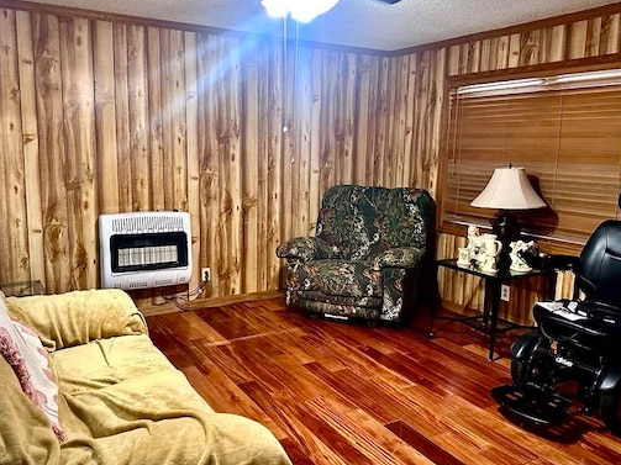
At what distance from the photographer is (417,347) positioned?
147 inches

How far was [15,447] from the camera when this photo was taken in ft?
3.82

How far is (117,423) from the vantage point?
1.61m

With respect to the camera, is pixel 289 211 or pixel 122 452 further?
pixel 289 211

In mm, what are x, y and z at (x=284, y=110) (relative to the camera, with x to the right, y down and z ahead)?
(-225, -1070, 4665)

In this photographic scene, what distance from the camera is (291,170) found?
15.8 ft

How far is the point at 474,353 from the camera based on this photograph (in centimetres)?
364

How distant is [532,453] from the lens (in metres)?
2.46

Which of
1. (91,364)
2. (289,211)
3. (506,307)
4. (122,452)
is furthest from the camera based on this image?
(289,211)

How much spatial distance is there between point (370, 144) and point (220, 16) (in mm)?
1953

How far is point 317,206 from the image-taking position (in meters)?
5.01

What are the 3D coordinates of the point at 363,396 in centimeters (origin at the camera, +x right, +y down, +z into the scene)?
(30, 91, 298)

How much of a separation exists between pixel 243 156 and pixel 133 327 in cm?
224

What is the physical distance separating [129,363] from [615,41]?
332 cm

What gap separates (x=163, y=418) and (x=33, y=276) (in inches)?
108

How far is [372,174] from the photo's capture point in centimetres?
519

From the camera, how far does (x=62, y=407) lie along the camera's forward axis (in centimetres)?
174

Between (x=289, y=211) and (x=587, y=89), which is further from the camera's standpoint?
(x=289, y=211)

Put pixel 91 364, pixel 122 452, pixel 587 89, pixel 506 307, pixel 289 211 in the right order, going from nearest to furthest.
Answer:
1. pixel 122 452
2. pixel 91 364
3. pixel 587 89
4. pixel 506 307
5. pixel 289 211

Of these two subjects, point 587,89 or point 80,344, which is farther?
point 587,89

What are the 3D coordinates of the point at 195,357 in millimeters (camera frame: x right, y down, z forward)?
(-743, 808, 3476)

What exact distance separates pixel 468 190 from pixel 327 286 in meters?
1.40

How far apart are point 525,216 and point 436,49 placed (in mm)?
1631
